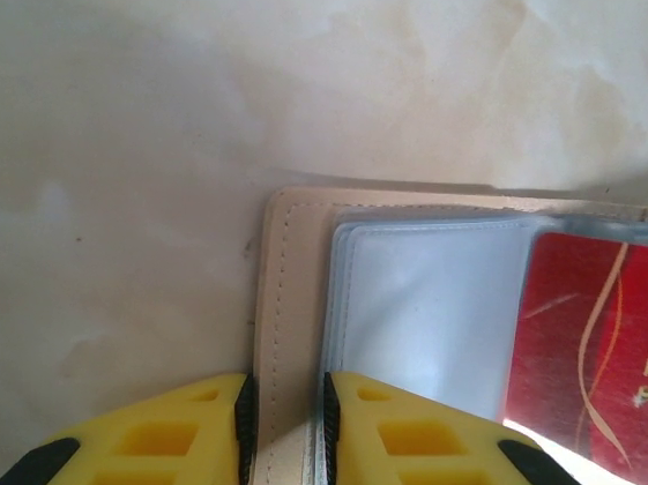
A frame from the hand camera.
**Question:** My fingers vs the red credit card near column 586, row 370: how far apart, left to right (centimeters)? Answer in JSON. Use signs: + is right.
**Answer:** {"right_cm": 7.0}

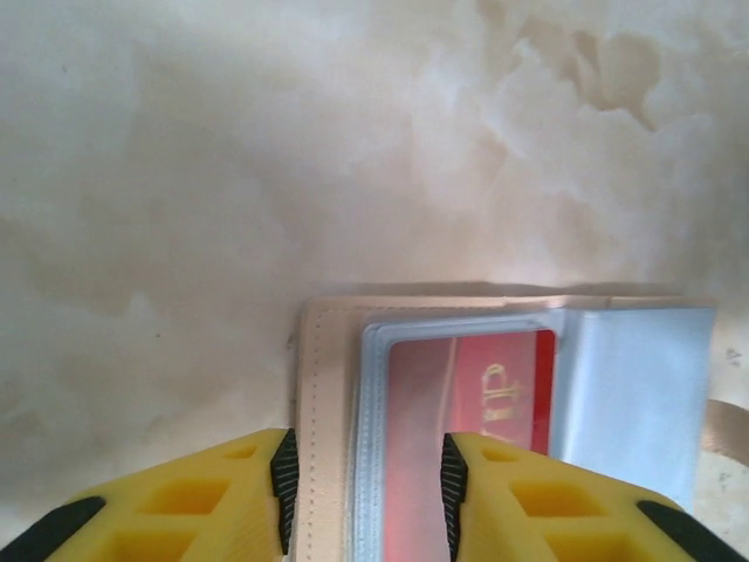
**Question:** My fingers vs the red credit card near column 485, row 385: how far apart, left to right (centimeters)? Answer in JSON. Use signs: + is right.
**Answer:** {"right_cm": 3.1}

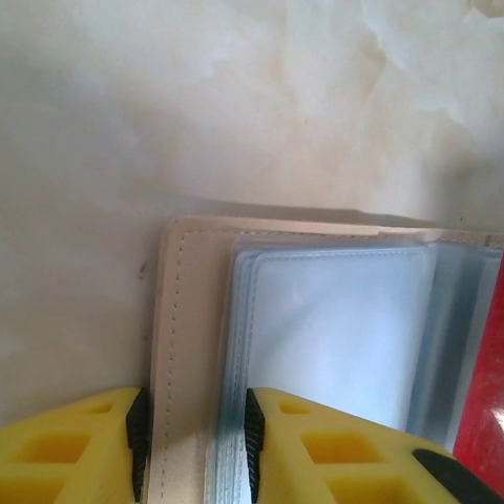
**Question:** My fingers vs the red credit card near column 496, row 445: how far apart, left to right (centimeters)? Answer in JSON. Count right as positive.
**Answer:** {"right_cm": 7.5}

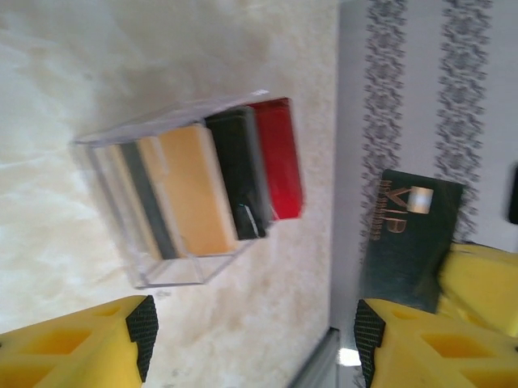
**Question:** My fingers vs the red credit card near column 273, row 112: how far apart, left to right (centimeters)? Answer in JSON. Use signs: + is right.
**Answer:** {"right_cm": 1.2}

